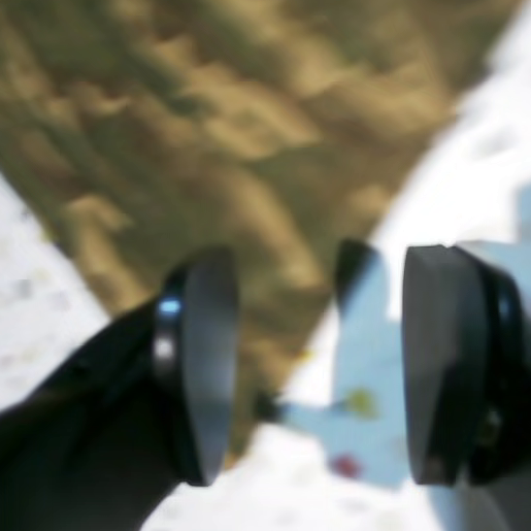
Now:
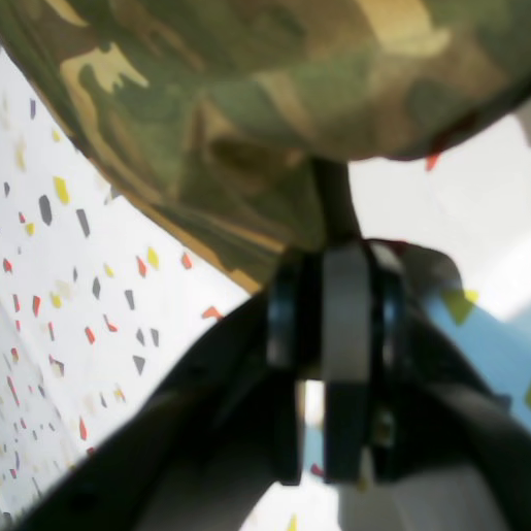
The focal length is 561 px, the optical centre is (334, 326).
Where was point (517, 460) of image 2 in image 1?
on the gripper
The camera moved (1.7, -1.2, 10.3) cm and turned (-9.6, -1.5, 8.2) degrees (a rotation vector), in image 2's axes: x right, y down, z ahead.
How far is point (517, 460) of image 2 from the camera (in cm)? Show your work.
Same point in image 1: it moves with the camera, so can't triangulate
Estimated depth ≈ 6.9 cm
